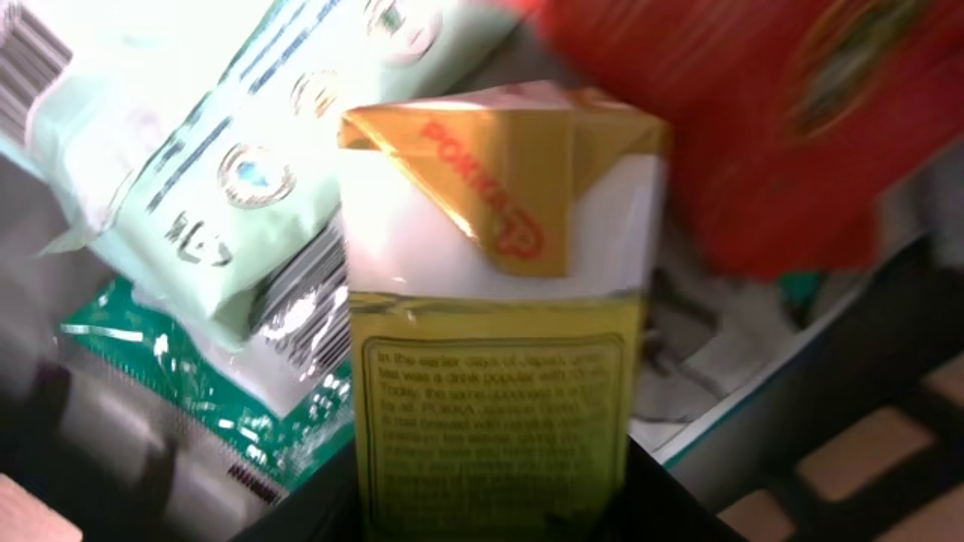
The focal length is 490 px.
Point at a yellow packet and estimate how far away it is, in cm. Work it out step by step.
Position in the image: (500, 178)
Edge pixels: (351, 311), (642, 311)
Size in the image = 642 - 351 = 291 px
Physical size: about 3.7 cm
Depth = focal length * physical size / size in the image = 490 * 3.7 / 291 = 6.2 cm
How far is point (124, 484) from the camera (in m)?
0.13
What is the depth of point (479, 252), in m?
0.06
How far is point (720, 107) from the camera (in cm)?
7.5
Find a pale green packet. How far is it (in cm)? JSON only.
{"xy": [229, 204], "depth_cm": 9.5}
